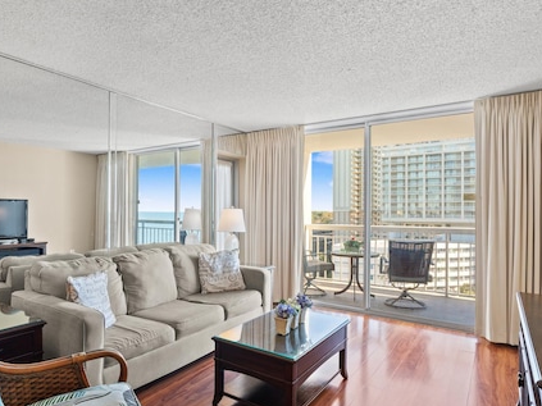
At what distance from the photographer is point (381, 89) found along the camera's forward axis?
11.4 feet

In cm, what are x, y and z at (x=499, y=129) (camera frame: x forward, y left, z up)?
(368, -221, 71)

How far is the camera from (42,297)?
238 cm

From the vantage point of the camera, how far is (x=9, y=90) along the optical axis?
289cm

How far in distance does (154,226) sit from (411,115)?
10.4 ft

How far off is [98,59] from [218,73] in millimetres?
946

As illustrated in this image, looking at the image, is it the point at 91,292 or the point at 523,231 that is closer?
the point at 91,292

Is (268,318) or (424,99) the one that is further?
(424,99)

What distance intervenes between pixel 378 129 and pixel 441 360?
2960 mm

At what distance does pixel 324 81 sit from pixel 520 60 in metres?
1.45

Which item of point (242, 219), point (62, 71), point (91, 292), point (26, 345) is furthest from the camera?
point (242, 219)

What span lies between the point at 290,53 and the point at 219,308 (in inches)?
84.5

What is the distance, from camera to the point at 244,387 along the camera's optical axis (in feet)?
8.05

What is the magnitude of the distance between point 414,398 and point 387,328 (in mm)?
1490

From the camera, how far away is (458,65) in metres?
2.95

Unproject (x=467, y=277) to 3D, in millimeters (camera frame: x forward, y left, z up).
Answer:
(5065, -2654, -1018)

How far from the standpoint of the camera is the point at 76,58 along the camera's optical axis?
270 cm

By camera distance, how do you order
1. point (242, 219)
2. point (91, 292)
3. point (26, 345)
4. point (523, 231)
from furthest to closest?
point (242, 219) > point (523, 231) > point (91, 292) > point (26, 345)

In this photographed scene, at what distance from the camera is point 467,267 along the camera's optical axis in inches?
199

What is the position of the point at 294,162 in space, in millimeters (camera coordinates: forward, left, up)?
(4902, -297, 547)

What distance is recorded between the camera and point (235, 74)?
3094mm

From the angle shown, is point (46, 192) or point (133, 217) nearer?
point (46, 192)

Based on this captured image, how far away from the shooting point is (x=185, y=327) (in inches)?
107
